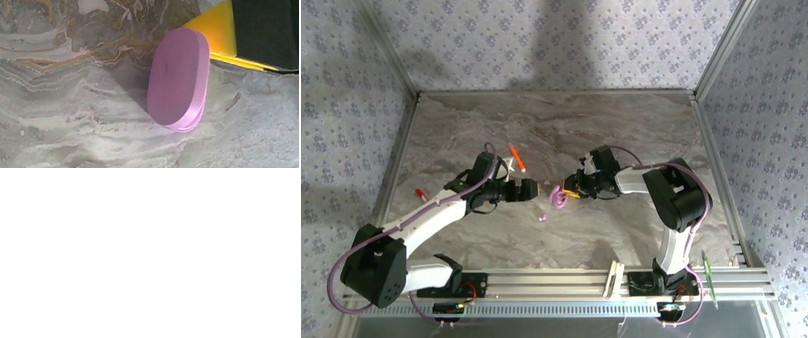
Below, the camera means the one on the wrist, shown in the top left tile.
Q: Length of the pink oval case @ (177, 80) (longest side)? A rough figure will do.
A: I make the pink oval case @ (177, 80) about 6cm.
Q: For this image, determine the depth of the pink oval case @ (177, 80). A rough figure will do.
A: 18cm from the camera.
